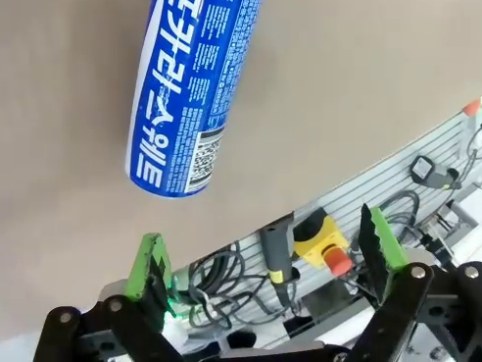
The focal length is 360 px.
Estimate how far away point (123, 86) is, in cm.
20.3
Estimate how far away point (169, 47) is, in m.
0.155
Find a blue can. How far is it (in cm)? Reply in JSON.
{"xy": [197, 68], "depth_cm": 15.9}
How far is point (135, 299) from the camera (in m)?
0.096
